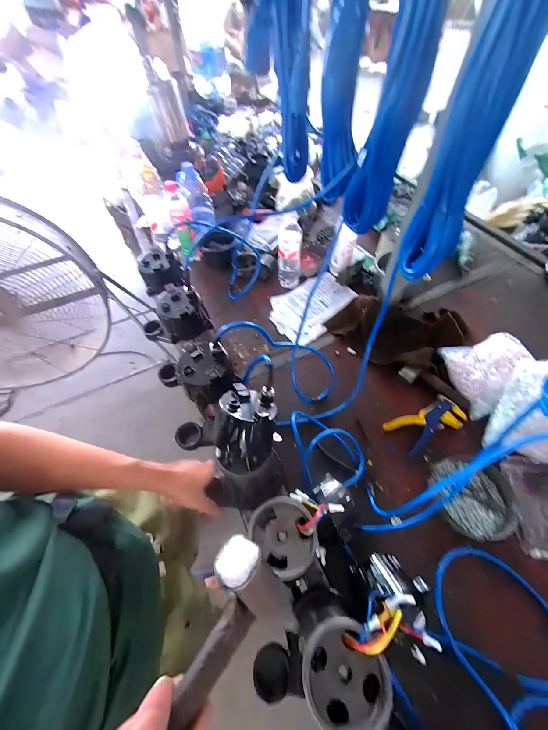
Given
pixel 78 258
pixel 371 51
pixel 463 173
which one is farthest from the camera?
pixel 78 258

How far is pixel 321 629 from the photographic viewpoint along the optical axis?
0.311m

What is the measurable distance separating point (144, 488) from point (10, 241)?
1.098 meters

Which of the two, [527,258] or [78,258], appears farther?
[78,258]

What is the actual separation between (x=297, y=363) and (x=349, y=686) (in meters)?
0.543

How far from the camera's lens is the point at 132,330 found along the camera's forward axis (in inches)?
73.11

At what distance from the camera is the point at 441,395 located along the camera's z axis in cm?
63.4

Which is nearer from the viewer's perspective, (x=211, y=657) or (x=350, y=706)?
(x=211, y=657)

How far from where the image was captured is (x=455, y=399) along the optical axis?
0.629 m

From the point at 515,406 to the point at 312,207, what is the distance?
89.4 cm

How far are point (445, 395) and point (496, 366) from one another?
134 mm

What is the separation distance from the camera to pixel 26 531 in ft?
0.932

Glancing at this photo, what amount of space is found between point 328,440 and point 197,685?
451mm

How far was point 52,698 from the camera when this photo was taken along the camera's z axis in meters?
0.220

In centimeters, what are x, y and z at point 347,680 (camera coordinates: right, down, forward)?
(8.0, 34.5, 29.9)

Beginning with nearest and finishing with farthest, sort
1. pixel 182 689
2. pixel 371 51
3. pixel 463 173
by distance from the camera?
pixel 182 689 → pixel 463 173 → pixel 371 51

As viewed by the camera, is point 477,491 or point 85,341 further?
point 85,341

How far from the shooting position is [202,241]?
2.965ft

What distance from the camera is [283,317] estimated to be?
0.780 m

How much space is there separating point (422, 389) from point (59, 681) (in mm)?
704

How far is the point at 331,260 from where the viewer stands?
2.932 ft

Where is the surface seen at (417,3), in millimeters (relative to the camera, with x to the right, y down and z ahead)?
(130, -328, 249)

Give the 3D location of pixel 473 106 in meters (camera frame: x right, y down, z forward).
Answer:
(0.179, -0.232, 0.245)
